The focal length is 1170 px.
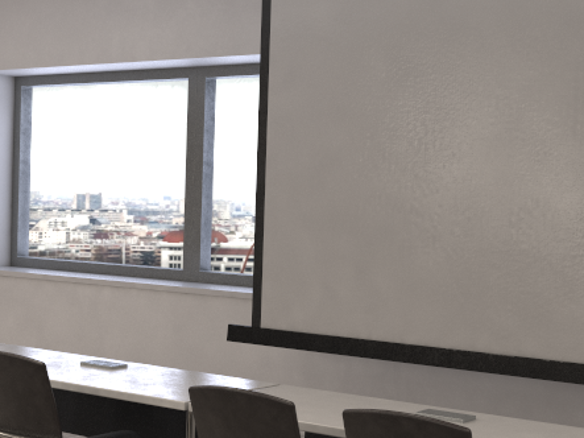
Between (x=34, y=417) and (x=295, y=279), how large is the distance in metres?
2.35

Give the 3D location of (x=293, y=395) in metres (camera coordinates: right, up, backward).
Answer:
(0.00, -0.63, -4.19)

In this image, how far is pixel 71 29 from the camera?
7829 mm

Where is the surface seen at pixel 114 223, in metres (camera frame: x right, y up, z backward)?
(-1.25, -0.03, -8.18)

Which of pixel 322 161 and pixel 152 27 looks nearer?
pixel 322 161

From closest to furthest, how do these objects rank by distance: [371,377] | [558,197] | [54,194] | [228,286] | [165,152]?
[558,197], [371,377], [228,286], [165,152], [54,194]

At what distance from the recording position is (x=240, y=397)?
3327mm

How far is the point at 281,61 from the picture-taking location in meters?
6.11

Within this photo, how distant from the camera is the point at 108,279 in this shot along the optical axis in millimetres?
7710

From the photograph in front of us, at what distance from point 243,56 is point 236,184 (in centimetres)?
91

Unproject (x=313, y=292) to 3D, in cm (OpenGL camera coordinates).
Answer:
(11, -38, -600)

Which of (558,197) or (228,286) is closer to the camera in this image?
(558,197)

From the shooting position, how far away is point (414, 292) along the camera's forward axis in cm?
567

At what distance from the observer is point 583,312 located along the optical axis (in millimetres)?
5218

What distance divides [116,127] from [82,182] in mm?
505

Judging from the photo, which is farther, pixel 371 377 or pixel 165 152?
pixel 165 152

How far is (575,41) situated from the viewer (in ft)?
17.2

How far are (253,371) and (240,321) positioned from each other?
0.31m

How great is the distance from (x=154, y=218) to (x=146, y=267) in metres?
0.34

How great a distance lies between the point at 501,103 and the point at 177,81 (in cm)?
301

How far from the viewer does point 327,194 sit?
5949 mm

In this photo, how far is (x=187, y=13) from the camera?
7.27 metres

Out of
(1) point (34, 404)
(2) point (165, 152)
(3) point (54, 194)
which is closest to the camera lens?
(1) point (34, 404)
